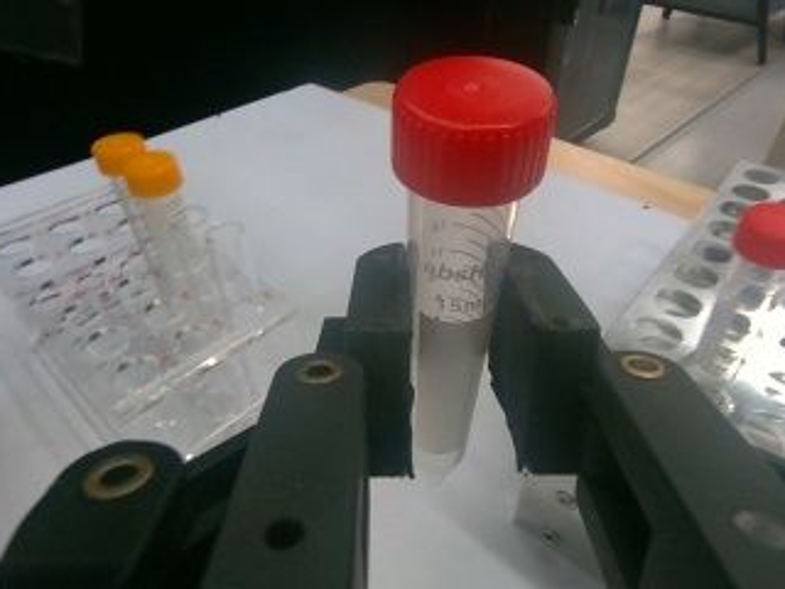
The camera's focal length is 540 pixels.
In reality, the red screw cap at (x=474, y=104) is 1.8 cm wide.
The camera depth at the red screw cap at (x=474, y=104) is 5.8 cm.
